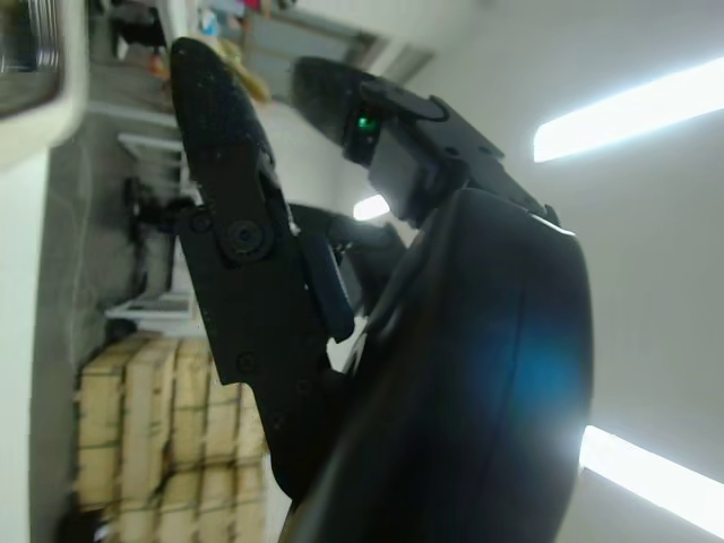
### If I'm looking through this camera, how far away is point [310, 413] in cm? Roughly is fine.
7

### Camera-to-point [291, 464] range in cm? Roughly is fine.
7

### At what distance from the camera does point [439, 419] appear in cm? Roughly is fine.
6

### Note to self: check how much farther point [658, 471] is from the camera than point [325, 410]. Measure in cm. Roughly is fine.
92

